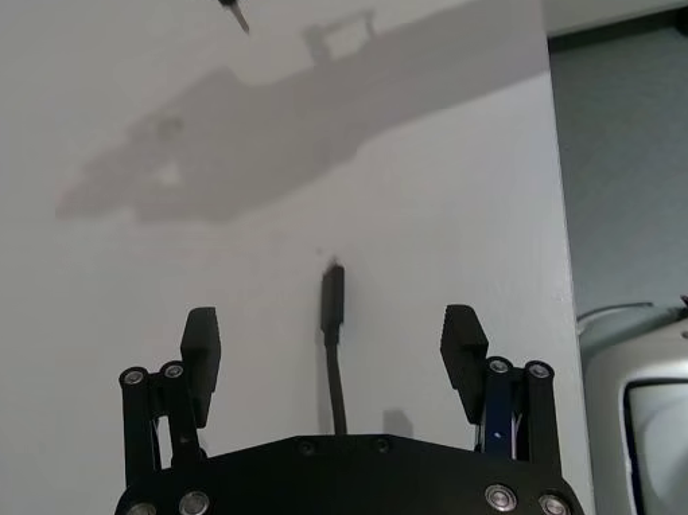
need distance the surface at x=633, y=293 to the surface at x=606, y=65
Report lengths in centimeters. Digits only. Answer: 53.2
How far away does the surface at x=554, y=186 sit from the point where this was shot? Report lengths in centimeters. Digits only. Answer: 22.6
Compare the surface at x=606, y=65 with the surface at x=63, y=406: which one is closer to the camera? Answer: surface at x=63, y=406
